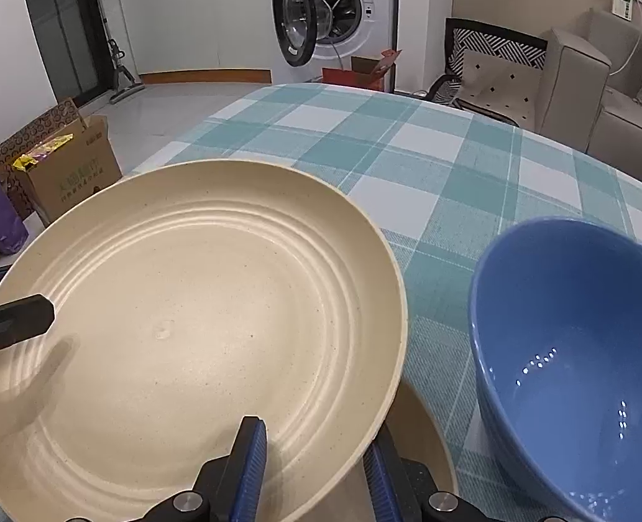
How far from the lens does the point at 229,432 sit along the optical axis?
124mm

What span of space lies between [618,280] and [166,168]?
0.884 feet

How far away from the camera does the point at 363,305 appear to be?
5.76 inches

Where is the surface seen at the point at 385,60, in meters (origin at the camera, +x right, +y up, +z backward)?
(0.242, 0.786, -1.318)

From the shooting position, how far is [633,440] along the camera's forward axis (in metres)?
0.142

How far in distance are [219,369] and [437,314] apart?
15.6cm

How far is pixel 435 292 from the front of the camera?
0.847ft

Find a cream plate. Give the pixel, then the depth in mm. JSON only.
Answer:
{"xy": [196, 330], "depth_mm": 155}

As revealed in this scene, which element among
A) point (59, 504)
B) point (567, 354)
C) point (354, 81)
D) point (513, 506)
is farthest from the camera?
point (354, 81)

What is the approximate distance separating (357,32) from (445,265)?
155.5 cm

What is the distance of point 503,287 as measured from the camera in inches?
6.67

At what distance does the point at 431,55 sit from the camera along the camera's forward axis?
1.519 metres

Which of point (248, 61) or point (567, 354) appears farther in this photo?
point (248, 61)

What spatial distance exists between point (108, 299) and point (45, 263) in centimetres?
5.0

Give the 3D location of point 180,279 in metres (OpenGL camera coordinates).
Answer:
(-0.067, -0.007, -0.173)

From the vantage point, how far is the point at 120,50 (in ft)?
6.754

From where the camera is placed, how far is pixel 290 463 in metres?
0.113

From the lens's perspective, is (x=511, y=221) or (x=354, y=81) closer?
(x=511, y=221)

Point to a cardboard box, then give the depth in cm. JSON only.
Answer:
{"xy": [66, 168], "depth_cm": 98.2}
